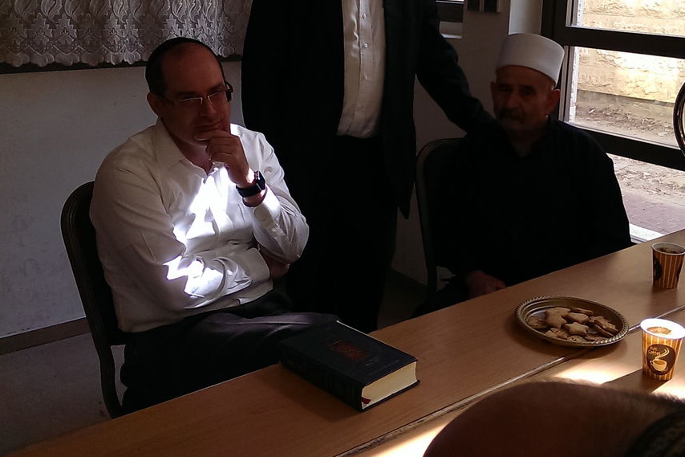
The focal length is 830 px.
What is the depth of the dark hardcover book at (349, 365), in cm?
151.9
